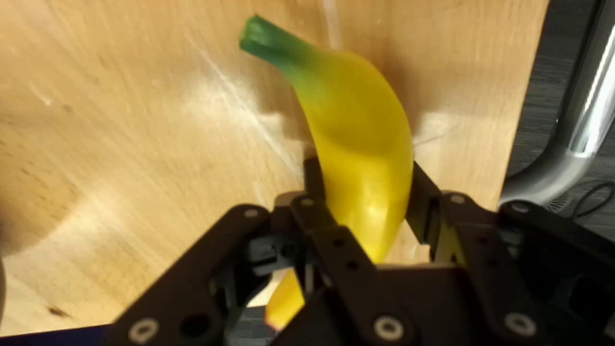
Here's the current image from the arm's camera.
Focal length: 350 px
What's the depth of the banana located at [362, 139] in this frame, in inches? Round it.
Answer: 5 inches.
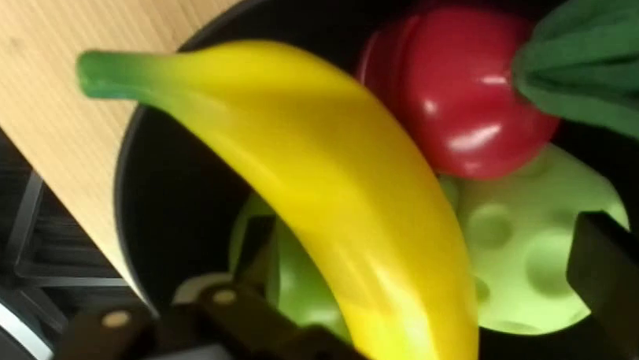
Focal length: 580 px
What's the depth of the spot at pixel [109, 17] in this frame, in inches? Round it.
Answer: 8 inches.
